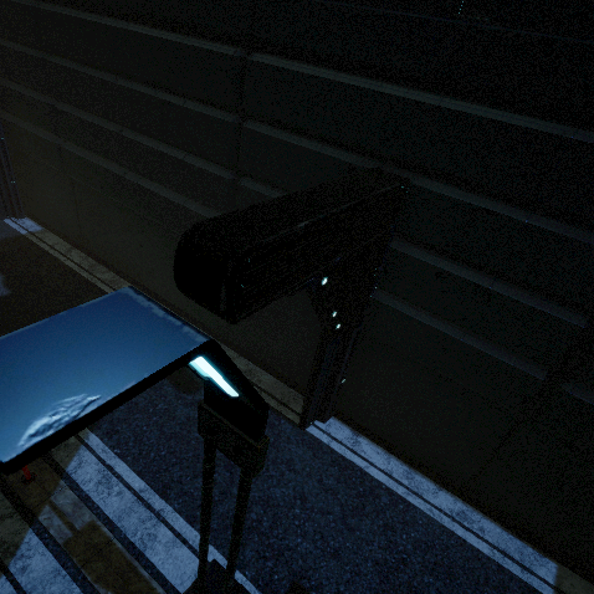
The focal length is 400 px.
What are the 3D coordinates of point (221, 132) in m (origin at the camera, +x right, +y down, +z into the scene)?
(-1.33, -2.86, 7.19)

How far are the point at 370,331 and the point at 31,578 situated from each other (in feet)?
20.0

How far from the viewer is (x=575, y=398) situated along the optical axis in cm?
536

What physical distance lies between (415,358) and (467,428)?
1.54 metres

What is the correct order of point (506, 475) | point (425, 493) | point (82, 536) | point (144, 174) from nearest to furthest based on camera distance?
point (82, 536), point (506, 475), point (425, 493), point (144, 174)

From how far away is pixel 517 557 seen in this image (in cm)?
638

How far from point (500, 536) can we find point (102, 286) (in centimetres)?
1062

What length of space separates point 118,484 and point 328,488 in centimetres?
356

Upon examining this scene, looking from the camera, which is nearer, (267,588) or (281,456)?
(267,588)

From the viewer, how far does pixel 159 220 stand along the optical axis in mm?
9124

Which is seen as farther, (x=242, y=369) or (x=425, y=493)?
(x=242, y=369)

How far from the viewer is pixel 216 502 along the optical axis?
6247 mm

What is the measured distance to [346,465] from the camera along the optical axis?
729 cm

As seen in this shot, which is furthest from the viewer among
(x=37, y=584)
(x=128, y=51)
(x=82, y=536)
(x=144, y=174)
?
(x=144, y=174)

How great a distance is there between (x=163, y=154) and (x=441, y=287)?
604cm

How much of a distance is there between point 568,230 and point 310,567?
225 inches

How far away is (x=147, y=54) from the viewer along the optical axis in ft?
24.7

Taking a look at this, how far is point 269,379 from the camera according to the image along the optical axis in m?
8.82

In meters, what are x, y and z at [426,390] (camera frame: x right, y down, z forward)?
(2.25, 1.65, 6.90)

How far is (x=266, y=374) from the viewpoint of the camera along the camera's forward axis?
8944 mm

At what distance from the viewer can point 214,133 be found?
7294mm

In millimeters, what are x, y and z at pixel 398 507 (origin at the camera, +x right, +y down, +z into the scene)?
(1767, 3694, 6749)

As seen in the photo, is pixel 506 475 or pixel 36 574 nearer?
pixel 36 574
